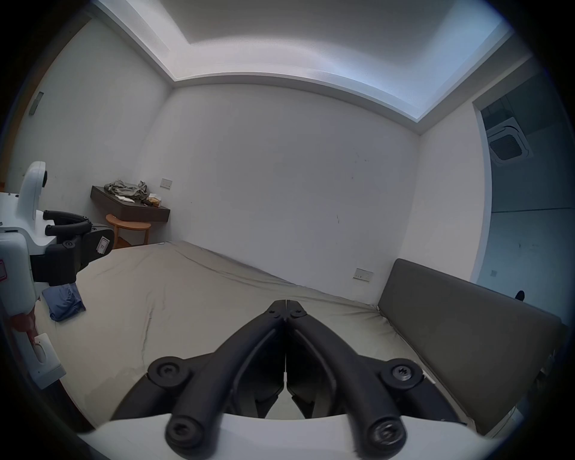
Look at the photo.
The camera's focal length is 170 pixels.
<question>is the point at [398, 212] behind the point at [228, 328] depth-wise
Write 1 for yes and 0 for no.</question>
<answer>1</answer>
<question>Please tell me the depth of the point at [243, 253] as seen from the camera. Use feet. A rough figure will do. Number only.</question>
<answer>5</answer>
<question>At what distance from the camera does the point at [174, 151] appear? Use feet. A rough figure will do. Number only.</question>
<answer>5</answer>
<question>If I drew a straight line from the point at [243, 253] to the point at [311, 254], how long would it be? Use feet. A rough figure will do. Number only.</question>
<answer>2</answer>
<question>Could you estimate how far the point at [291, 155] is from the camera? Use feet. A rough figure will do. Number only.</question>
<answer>5</answer>
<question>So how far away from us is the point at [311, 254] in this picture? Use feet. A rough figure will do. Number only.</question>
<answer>5</answer>
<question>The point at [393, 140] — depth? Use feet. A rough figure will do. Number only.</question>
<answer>4</answer>
